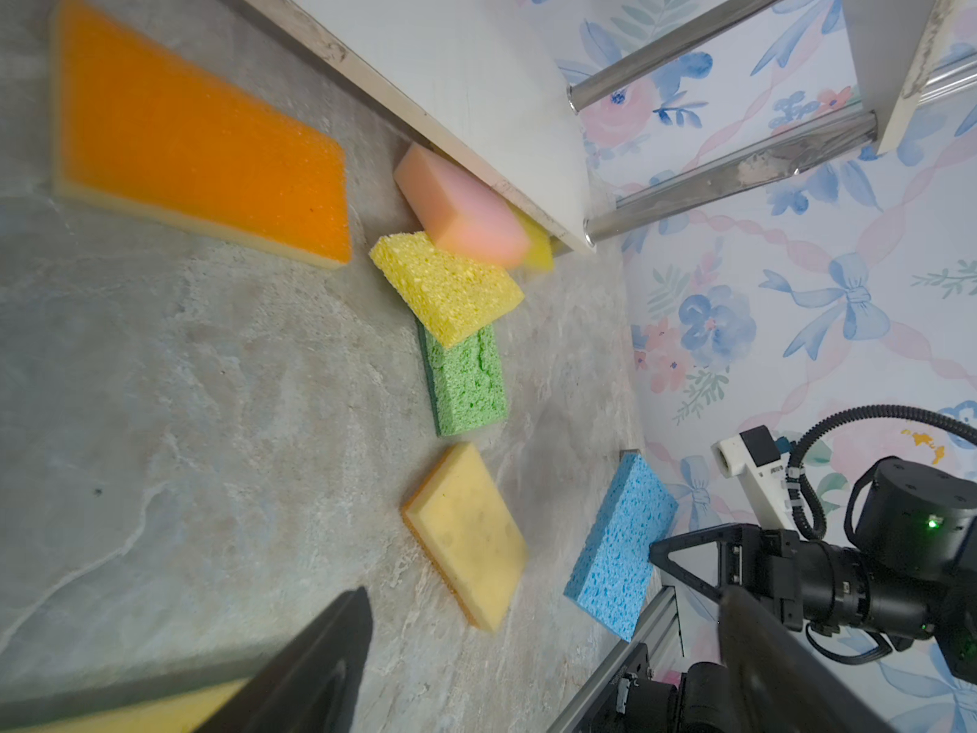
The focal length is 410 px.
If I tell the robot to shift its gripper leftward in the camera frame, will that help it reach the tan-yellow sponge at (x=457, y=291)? yes
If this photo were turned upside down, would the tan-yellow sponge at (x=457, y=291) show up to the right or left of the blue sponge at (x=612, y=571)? right
